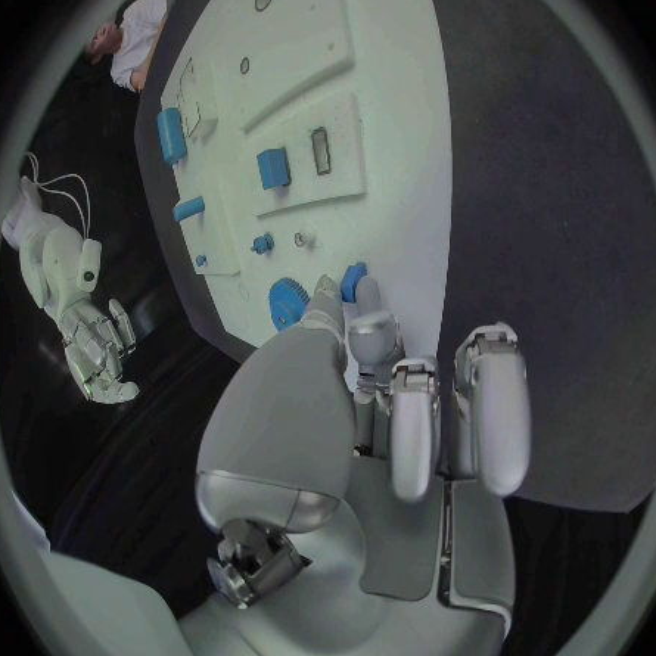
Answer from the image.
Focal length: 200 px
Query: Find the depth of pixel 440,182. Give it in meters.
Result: About 0.092 meters.
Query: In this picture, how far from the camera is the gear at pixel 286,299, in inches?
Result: Depth: 7.7 inches.
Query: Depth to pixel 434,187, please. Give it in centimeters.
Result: The depth is 9.5 centimeters.
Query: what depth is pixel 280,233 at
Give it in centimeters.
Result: Approximately 17.8 centimeters.
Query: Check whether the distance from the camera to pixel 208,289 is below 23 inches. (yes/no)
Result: yes
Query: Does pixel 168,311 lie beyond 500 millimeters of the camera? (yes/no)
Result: yes
